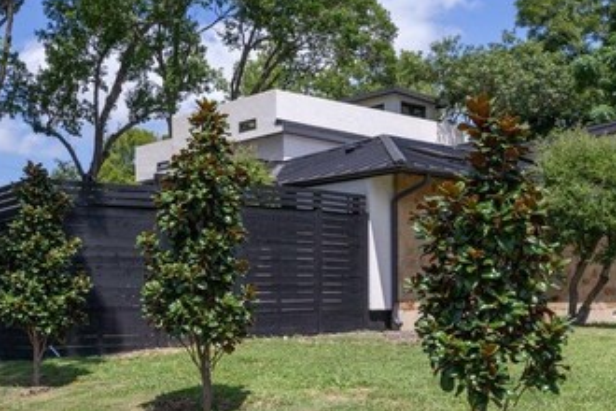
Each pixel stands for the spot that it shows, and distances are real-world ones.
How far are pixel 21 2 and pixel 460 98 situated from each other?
18.9 meters

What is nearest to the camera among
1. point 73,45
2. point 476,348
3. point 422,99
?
point 476,348

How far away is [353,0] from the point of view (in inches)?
1341

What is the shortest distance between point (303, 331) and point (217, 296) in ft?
23.0

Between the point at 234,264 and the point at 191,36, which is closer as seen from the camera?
the point at 234,264

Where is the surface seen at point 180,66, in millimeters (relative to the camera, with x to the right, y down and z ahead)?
(-4292, -4639, 29879)

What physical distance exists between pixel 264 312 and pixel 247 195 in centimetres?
187

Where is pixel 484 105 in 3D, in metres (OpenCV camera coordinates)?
(1.05, -0.59, 5.24)

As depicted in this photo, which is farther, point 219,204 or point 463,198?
point 219,204

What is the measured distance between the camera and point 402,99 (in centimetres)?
3221

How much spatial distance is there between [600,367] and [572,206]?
21.9 feet

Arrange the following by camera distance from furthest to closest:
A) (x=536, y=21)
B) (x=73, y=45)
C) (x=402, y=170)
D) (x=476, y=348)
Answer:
(x=536, y=21), (x=73, y=45), (x=402, y=170), (x=476, y=348)

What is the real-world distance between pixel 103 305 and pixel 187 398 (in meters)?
4.18

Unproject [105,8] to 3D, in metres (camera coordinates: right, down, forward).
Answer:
(-5.61, -5.42, 24.77)

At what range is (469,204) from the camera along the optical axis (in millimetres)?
5087

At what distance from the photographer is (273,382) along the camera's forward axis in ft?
28.4

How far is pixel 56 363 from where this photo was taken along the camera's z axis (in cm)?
1124

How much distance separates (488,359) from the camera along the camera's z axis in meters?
4.88

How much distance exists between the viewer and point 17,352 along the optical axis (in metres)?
12.3

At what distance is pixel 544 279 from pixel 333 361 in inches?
220

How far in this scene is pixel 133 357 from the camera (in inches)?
451

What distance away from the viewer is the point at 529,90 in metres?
34.4

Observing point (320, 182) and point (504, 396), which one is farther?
point (320, 182)
